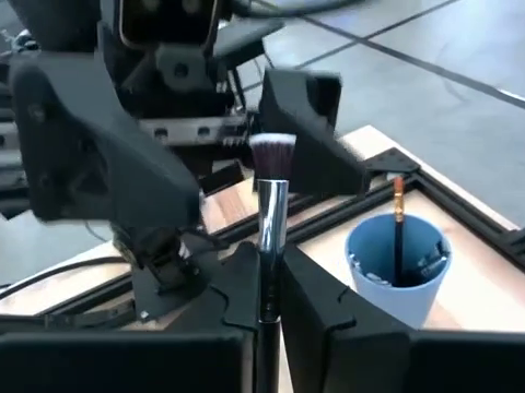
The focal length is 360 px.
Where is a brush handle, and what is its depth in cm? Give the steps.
Position in the image: (271, 187)
Edge pixels: (273, 180), (273, 321)
Size in pixels = 321 − 180 = 141 px
Physical size ≈ 3.8 cm
Distance = focal length × physical size / size in pixels = 360 × 3.8 / 141 = 9.7 cm
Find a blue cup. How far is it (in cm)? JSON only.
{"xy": [405, 301], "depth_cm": 29.7}
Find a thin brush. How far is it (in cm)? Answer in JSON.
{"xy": [398, 179], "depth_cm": 34.1}
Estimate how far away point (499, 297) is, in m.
0.374
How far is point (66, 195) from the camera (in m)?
0.131
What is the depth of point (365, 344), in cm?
4.5
